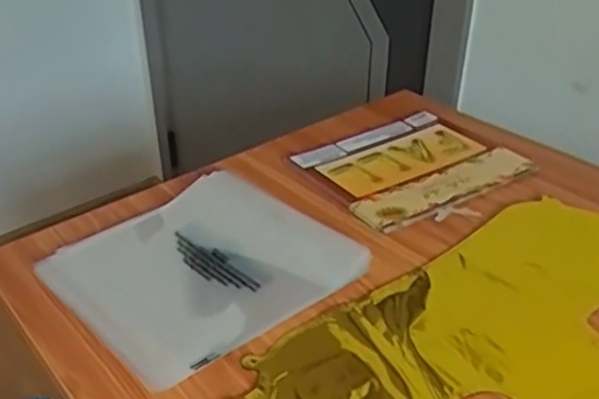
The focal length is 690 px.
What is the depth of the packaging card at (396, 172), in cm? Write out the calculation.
Edge pixels: (290, 158), (533, 167)
Real span ~ 25.0 cm
Apparent span = sqrt((533 - 290)**2 + (167 - 158)**2) = 243 px
Depth = focal length * real span / apparent span = 690 * 25.0 / 243 = 71.0 cm
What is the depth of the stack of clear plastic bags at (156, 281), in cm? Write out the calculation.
Edge pixels: (36, 275), (369, 252)
Real span ~ 28.4 cm
Apparent span = sqrt((369 - 36)**2 + (275 - 252)**2) = 334 px
Depth = focal length * real span / apparent span = 690 * 28.4 / 334 = 58.7 cm
